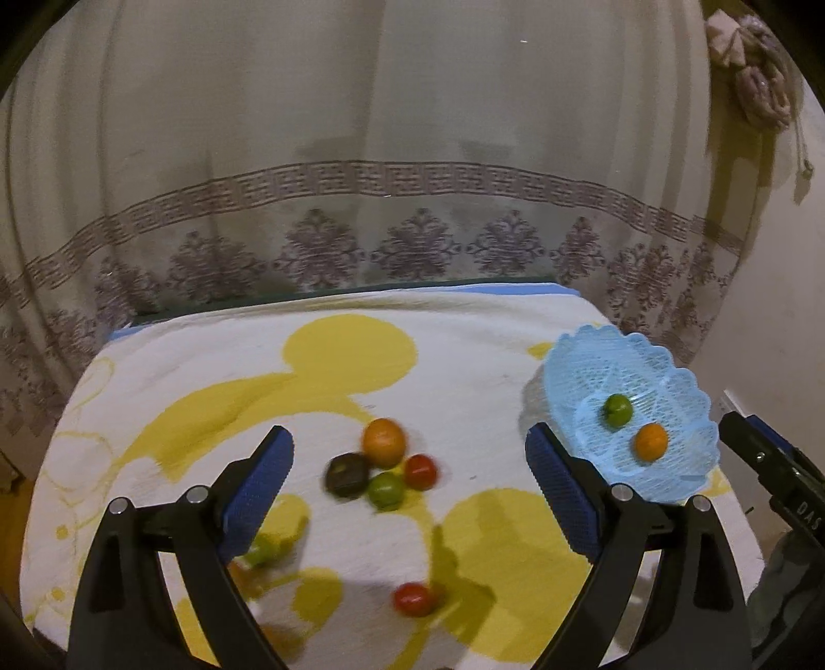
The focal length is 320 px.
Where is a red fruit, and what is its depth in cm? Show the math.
Pixel: (421, 470)
Edge pixels: (403, 472), (439, 472)
Apparent size = 439 - 403 = 36 px
Real size ≈ 2.7 cm
Distance = focal length * real size / apparent size = 320 * 2.7 / 36 = 24.0 cm
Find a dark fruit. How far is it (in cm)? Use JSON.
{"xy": [346, 474], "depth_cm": 21.9}
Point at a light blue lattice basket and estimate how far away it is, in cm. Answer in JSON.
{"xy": [666, 474], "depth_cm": 20.9}
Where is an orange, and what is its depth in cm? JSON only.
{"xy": [650, 440], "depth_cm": 22.3}
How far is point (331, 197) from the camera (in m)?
0.396
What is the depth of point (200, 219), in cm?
35.8
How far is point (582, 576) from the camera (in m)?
0.164
